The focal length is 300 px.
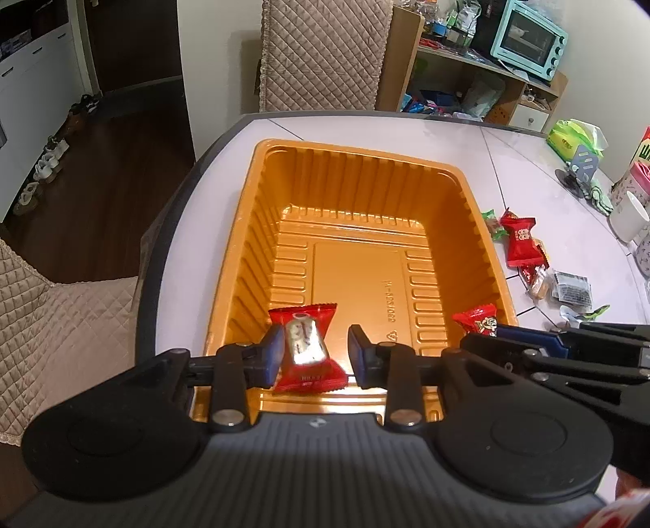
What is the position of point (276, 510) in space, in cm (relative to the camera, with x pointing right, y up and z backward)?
(-0.7, -4.1, -3.6)

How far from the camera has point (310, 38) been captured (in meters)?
0.80

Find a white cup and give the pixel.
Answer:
(628, 215)

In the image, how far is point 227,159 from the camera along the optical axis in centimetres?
36.2

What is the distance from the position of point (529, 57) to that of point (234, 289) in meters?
1.50

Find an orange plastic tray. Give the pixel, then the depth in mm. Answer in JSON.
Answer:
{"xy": [358, 171], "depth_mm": 292}

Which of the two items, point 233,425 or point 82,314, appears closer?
point 233,425

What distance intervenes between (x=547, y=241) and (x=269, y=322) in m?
0.40

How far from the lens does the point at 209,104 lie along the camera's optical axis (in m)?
1.14

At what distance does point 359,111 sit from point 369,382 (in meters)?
0.48

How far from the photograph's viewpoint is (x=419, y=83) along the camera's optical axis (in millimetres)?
1201

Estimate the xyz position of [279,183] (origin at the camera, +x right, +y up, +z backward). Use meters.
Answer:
(-0.037, 0.073, -0.294)

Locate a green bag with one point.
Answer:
(573, 136)

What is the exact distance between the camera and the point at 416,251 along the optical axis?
302 millimetres

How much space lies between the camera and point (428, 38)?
0.83 m

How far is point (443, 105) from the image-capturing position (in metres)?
1.14

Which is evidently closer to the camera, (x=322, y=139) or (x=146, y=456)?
(x=146, y=456)

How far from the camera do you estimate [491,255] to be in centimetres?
22.4

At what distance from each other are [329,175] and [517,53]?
126.2 cm
